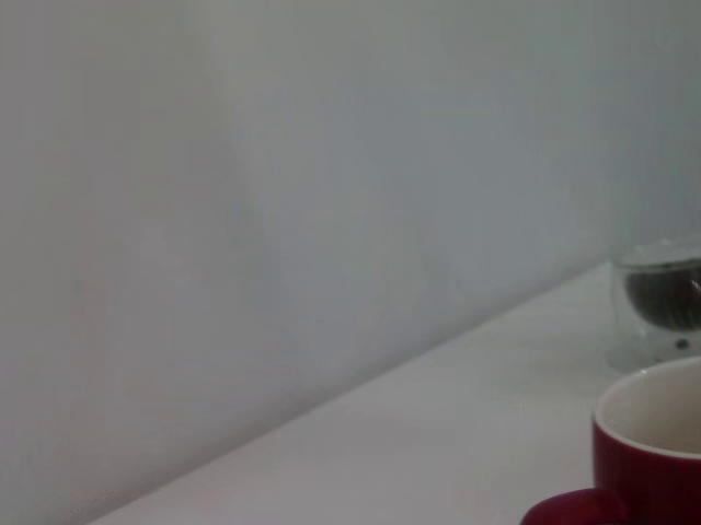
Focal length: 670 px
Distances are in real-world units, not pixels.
A straight line from pixel [647, 313] to pixel [435, 158] would be 28.1 centimeters long.
A straight line from pixel [138, 80] to pixel [295, 323] would be 23.2 centimeters long.
A straight line from pixel [80, 233] to pixel [479, 371] would be 34.3 centimeters long.
